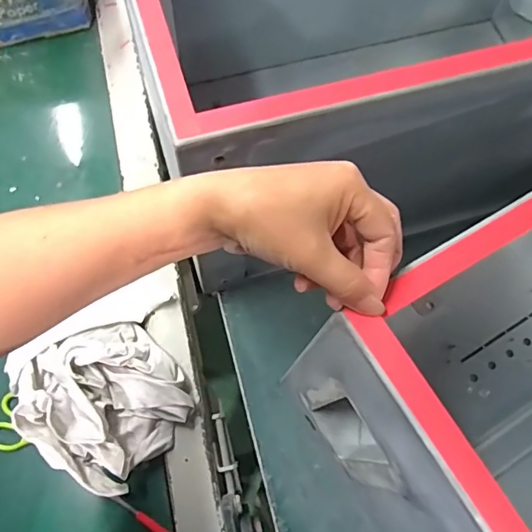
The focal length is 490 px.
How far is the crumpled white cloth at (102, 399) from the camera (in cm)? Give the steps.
Edges: (10, 373), (128, 492)
Actual size: about 17.1 cm
Size in pixels = sqrt((128 - 10)^2 + (492 - 373)^2) = 168 px
Depth = focal length * actual size / size in pixels = 490 * 17.1 / 168 = 49.9 cm
